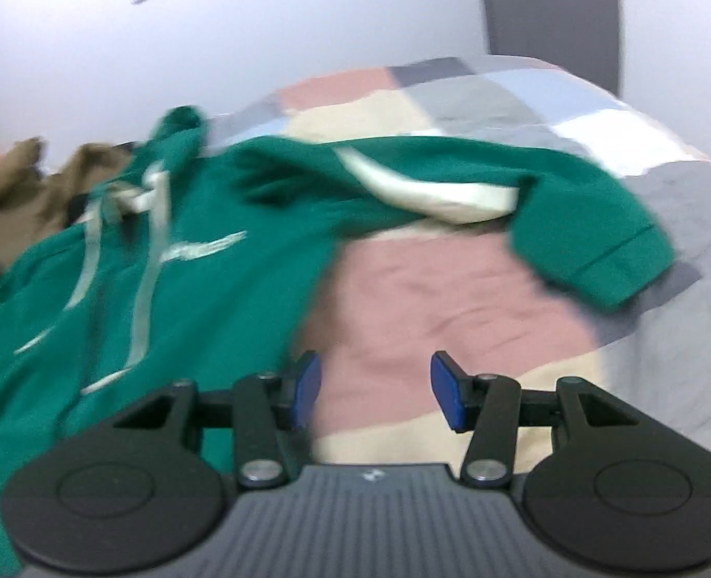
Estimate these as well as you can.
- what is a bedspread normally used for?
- it's used to cover a bed, keeping it neat and adding some warmth.
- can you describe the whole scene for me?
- a green zip-up top with white drawstrings and a white stripe along the sleeve is spread out on a patchwork cover in pink, cream, grey and blue. some brown fabric sits at the left edge, with a pale wall behind. an open black gripper with blue tips reaches in from the bottom.
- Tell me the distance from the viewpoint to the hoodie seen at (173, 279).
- approx. 34.8 centimetres
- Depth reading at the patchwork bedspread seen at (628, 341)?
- approx. 20.9 centimetres
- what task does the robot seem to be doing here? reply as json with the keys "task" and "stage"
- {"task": "handling or folding clothing on a bed", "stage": "gripper open, not holding anything yet"}
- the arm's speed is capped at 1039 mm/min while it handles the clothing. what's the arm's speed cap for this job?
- 1039 mm/min
